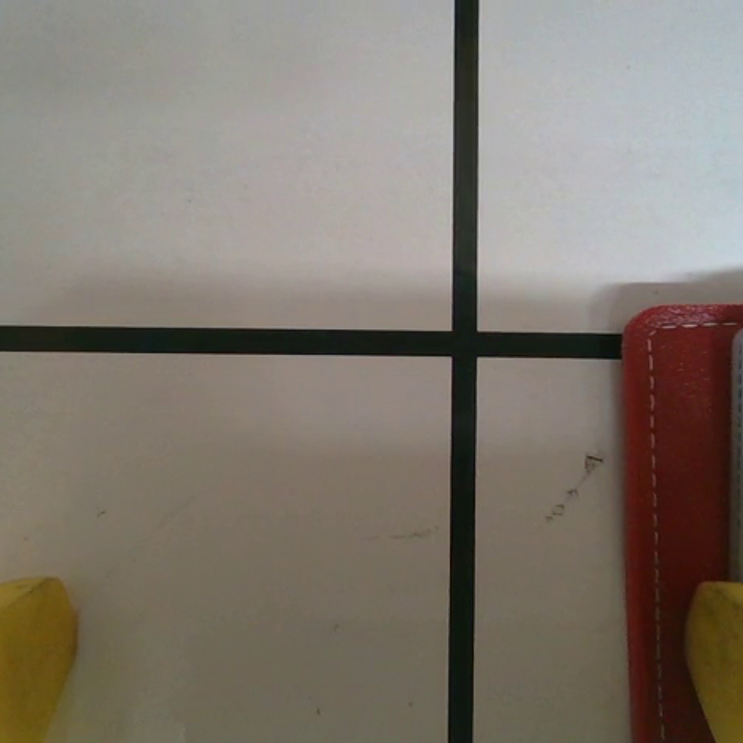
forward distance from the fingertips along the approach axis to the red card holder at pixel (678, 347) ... 1.9 cm.
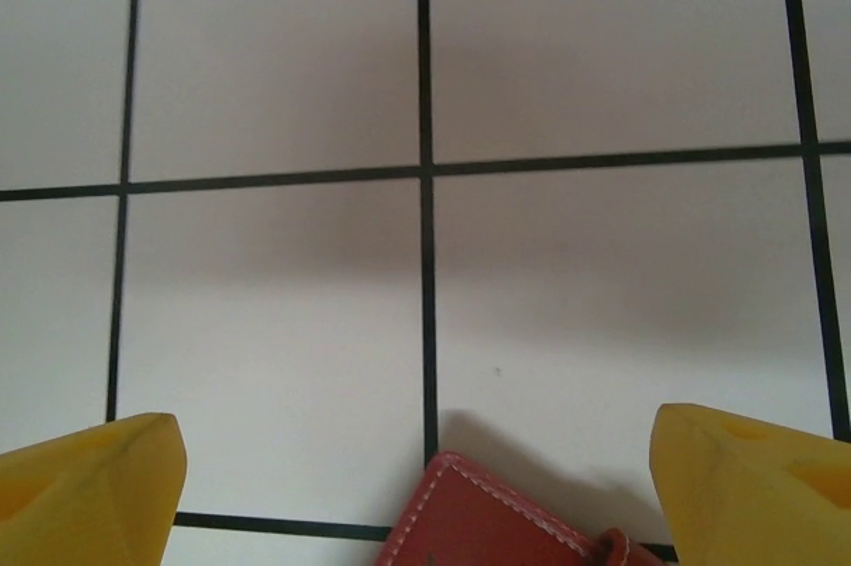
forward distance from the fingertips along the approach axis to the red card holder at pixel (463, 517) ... 2.2 cm.
